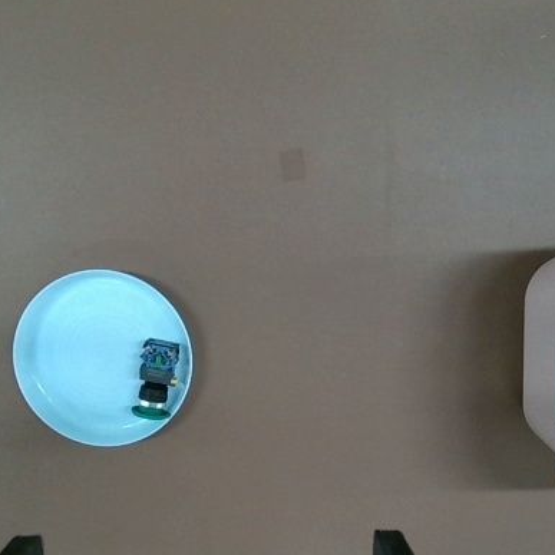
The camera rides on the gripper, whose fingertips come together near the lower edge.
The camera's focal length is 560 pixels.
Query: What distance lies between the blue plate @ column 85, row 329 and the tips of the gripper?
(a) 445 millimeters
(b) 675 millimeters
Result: (a)
